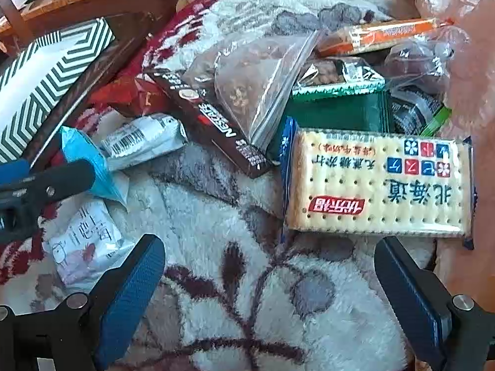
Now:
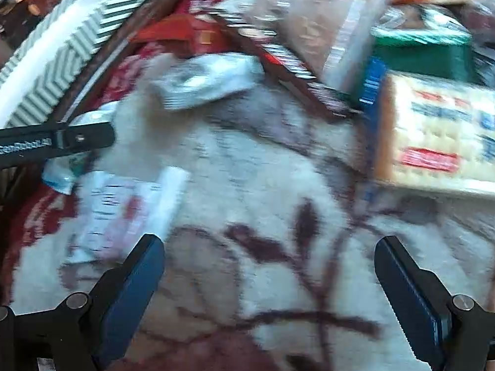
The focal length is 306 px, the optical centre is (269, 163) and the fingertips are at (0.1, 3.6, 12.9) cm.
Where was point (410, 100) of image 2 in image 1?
[317, 153]
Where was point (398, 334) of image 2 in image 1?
[321, 358]
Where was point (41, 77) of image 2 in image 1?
[8, 128]
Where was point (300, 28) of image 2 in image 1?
[229, 90]
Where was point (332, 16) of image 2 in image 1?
[256, 77]
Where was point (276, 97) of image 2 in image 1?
[208, 153]
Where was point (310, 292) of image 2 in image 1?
[239, 323]
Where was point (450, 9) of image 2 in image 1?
[377, 55]
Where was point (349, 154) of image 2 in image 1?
[268, 203]
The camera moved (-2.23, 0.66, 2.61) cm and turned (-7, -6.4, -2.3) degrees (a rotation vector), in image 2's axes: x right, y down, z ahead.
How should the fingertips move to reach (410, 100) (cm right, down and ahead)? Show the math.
Match in image 1: (317, 153)
Lens distortion: too large to triangulate
Depth by eye ≈ 13.2 cm
Right of the camera ≈ 6.7 cm
Down from the camera ≈ -3.0 cm
Offset = (right, down, depth) - fingertips = (6.7, -3.0, 13.2) - (0.1, 3.6, 12.9) = (6.6, -6.6, 0.3) cm
Would the fingertips close on that exact spot? no
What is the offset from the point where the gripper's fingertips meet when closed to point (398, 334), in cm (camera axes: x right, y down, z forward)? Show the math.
Match in image 1: (321, 358)
Lens distortion: too large to triangulate
Depth by eye ≈ 12.0 cm
Right of the camera ≈ 6.2 cm
Down from the camera ≈ 8.2 cm
Offset = (right, down, depth) - fingertips = (6.2, 8.2, 12.0) - (0.1, 3.6, 12.9) = (6.1, 4.6, -0.9) cm
Would the fingertips close on that exact spot? no
